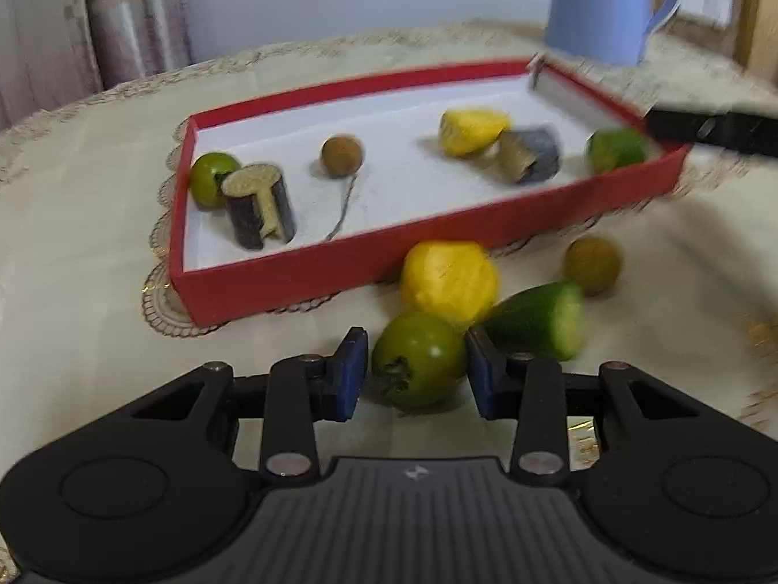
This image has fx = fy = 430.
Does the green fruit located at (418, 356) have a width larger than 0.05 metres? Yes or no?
No.
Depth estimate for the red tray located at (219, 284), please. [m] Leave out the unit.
0.166
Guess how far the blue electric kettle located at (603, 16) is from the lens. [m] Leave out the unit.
0.495
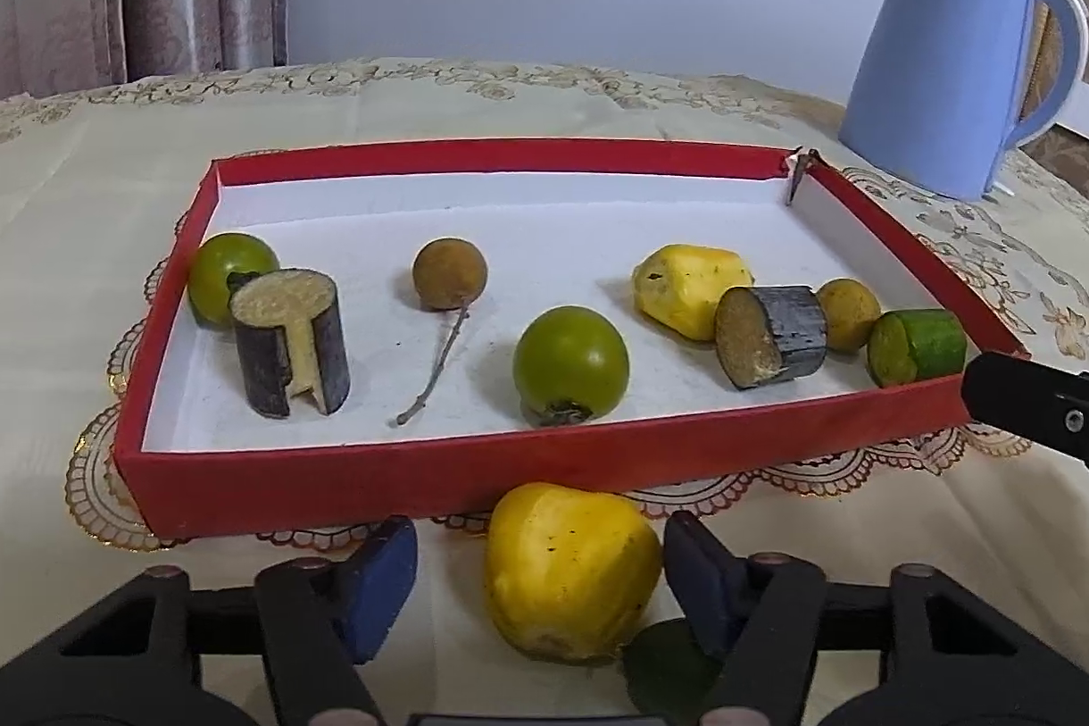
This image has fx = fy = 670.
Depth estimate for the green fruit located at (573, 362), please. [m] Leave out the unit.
0.190
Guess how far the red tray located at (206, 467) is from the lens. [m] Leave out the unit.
0.140
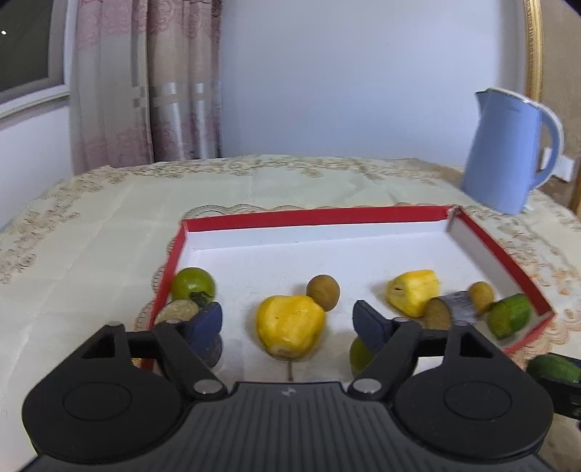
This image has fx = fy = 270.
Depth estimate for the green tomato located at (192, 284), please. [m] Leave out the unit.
0.182
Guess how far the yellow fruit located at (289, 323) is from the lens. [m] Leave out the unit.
0.162
